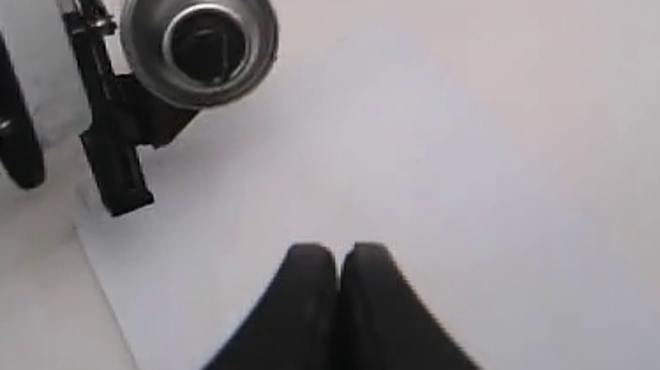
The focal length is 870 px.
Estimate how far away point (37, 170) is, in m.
0.319
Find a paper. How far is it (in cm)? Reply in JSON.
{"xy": [359, 145], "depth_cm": 48.5}
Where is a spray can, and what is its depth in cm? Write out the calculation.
Position in the image: (198, 25)
Edge pixels: (124, 47), (267, 0)
Size in the image = sqrt((267 - 124)^2 + (47 - 0)^2) = 151 px
Physical size ≈ 5.8 cm
Depth = focal length * physical size / size in the image = 870 * 5.8 / 151 = 33.4 cm
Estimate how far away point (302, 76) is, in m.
0.520
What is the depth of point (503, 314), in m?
0.415
